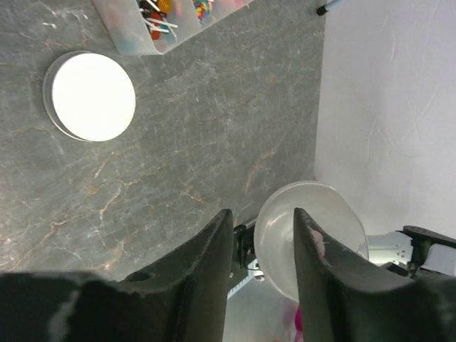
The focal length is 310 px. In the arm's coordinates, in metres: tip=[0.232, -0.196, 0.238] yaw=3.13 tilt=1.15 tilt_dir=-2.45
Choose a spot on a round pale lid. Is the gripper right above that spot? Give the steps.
Round pale lid: pixel (91, 87)
Where the gripper would land: (32, 160)
Gap right in the image ≈ 0.052 m
Gap up in the image ≈ 0.061 m
Image right, in the arm's axes = (cos(yaw), sin(yaw)) = (cos(3.13), sin(3.13)) = (-1.000, 0.012)
Image up, in the arm's axes = (-sin(yaw), cos(yaw)) = (-0.012, -1.000)
Move = gap right * image right + gap up * image up = 0.052 * (-1.000, 0.012) + 0.061 * (-0.012, -1.000) = (-0.053, -0.060) m
Goal = tip + move = (0.232, -0.196) + (-0.053, -0.060) = (0.179, -0.256) m
Length of the move = sqrt((-0.053)^2 + (-0.060)^2) = 0.080 m
Lined up (within 0.02 m)? 0.080 >= 0.02, so no
